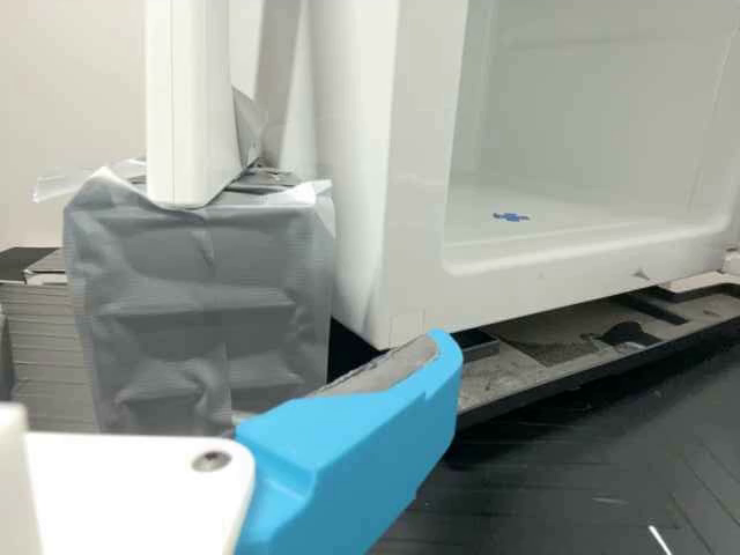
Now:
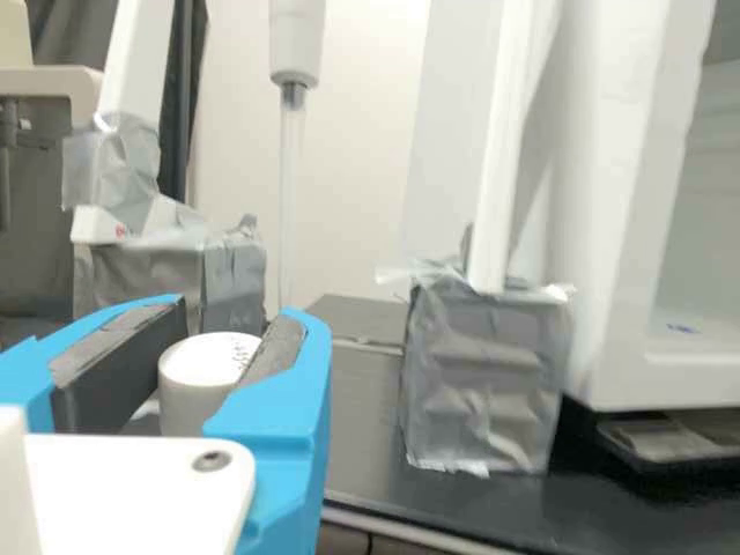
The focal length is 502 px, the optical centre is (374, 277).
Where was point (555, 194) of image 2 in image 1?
[314, 40]
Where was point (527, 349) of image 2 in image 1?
[268, 286]
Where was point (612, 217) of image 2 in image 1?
[376, 64]
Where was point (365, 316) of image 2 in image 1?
hidden
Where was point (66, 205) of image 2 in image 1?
out of view
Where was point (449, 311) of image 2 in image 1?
[123, 243]
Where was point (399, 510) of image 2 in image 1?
out of view
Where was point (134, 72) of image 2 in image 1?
out of view
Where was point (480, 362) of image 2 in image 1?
[198, 315]
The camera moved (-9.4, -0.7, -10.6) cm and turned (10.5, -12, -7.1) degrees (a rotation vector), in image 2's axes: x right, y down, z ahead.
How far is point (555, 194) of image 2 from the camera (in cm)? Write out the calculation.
Match in image 1: (314, 40)
Lens distortion: small
Without the rotation = (314, 40) rotated by (-10.5, 12, 7.1) degrees = (442, 145)
Disparity in x = 442 - 555 = -113 px
Pixels from centre = 442 - 374 = 68 px
Depth = (focal length * move right - pixels from centre * move ahead) / disparity = (502 * (-9.4) - 68 * (-10.6)) / (-113) = (-4718.8 - (-720.8)) / (-113) = -3998 / (-113) = 35.4 cm
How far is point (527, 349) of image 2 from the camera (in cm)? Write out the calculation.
Match in image 1: (268, 286)
Lens distortion: small
Without the rotation = (268, 286) rotated by (-10.5, 12, 7.1) degrees = (368, 371)
Disparity in x = 368 - 527 = -159 px
Pixels from centre = 368 - 374 = -6 px
Depth = (focal length * move right - pixels from centre * move ahead) / disparity = (502 * (-9.4) - (-6) * (-10.6)) / (-159) = (-4718.8 - 63.6) / (-159) = -4782.4 / (-159) = 30.1 cm
